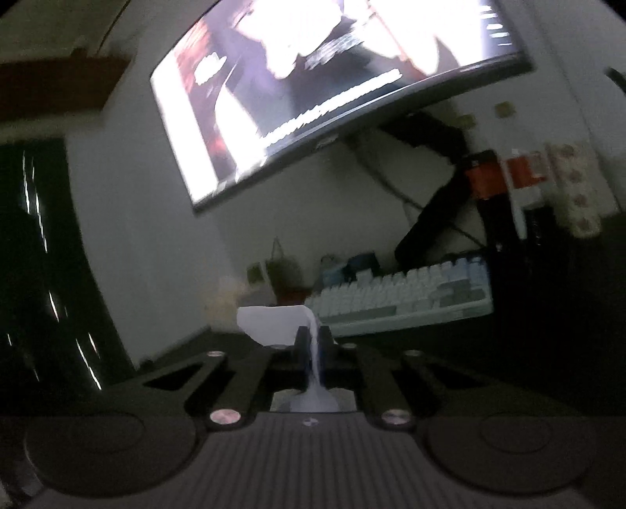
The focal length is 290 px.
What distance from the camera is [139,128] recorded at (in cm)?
98.1

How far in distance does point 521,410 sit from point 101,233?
151.5 cm

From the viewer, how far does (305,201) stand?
0.71 metres

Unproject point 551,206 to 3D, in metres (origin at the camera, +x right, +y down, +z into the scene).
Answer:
(0.358, -0.084, 0.320)

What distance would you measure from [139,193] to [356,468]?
1.31 meters

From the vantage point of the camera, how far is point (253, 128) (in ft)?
1.36

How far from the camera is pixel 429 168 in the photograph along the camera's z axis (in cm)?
54.1

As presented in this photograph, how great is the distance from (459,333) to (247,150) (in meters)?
0.40

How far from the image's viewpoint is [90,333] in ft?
3.33

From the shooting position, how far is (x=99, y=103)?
1064 mm

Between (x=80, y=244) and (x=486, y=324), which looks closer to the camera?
(x=486, y=324)

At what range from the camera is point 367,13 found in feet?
0.90

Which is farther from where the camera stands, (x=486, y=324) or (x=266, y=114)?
(x=266, y=114)

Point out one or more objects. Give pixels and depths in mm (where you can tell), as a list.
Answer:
- plant (286,278): 815 mm
- pale keyboard (399,298): 383 mm
- tissue (274,325)

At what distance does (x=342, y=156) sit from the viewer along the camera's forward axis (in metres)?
0.63

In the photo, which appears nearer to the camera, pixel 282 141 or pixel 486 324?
pixel 486 324

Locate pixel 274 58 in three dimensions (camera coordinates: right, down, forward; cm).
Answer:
(-5.4, -30.1, 35.4)

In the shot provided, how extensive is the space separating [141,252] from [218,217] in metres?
0.58
